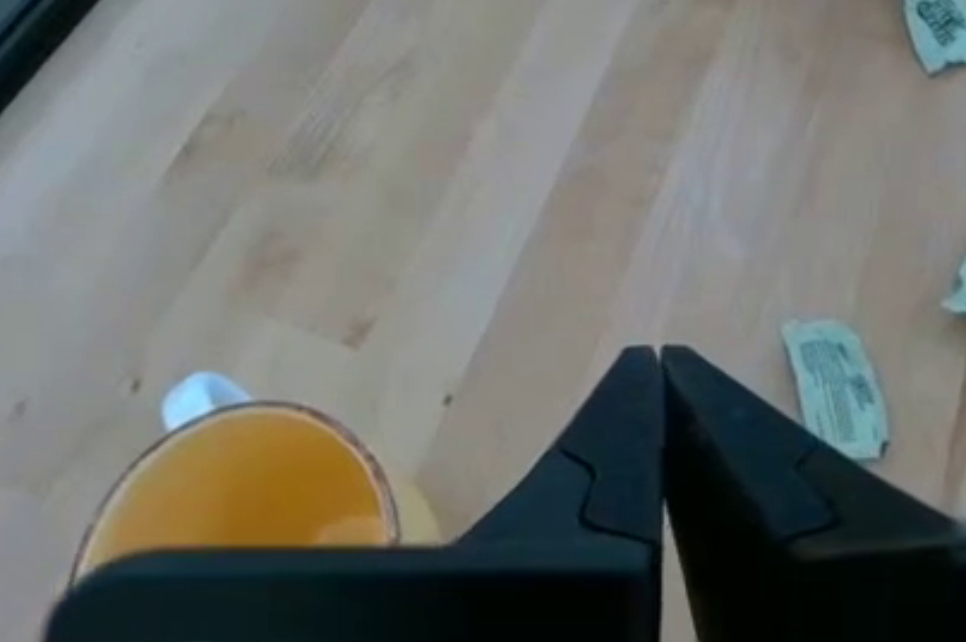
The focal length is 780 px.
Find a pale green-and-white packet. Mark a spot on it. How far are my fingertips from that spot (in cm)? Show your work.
Where the fingertips would meet: pixel (651, 371), depth ≈ 11.0 cm
Pale green-and-white packet: pixel (837, 384), depth ≈ 30.2 cm
Ahead = object depth - fingertip depth = 30.2 - 11.0 = 19.2 cm
Right of the fingertips ≈ 9.1 cm
Down from the fingertips ≈ 3.9 cm
Straight-line distance = √(ahead² + right² + down²) = √(19.2² + 9.1² + 3.9²) = 21.6 cm
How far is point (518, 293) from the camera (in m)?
0.34
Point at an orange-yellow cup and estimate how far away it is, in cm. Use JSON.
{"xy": [262, 477], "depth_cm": 22.4}
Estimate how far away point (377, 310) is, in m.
0.34
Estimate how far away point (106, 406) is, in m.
0.33
